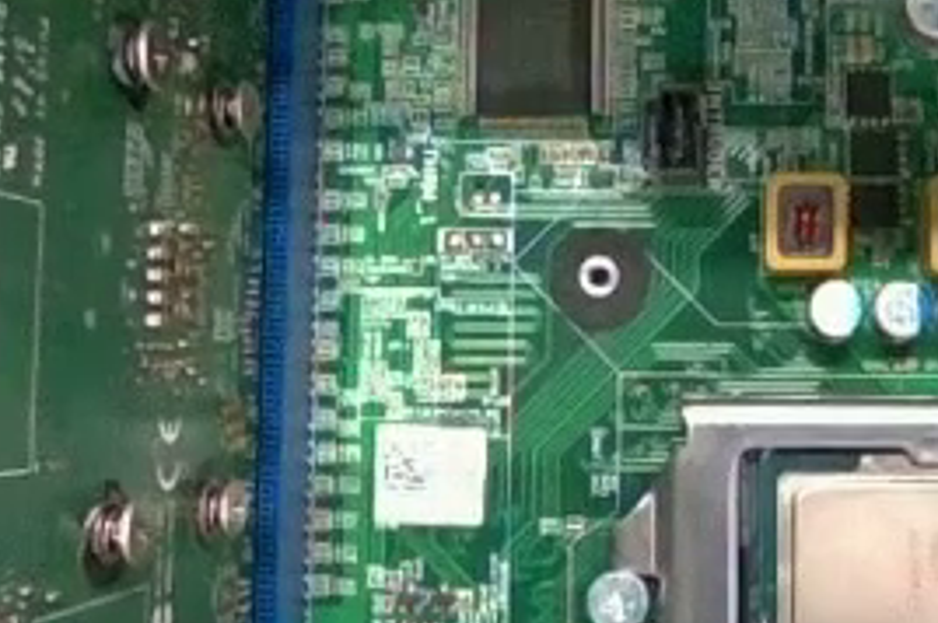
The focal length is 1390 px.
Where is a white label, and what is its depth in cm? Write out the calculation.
Location: (428, 460)
Edges: (376, 476), (484, 476)
Span in the image = 484 - 376 = 108 px
Real span: about 1.3 cm
Distance = focal length * real span / span in the image = 1390 * 1.3 / 108 = 16.7 cm
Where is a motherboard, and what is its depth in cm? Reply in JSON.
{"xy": [925, 281], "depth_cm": 16.0}
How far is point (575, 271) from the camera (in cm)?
16.5
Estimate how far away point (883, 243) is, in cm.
16.2
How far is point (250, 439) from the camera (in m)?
0.152
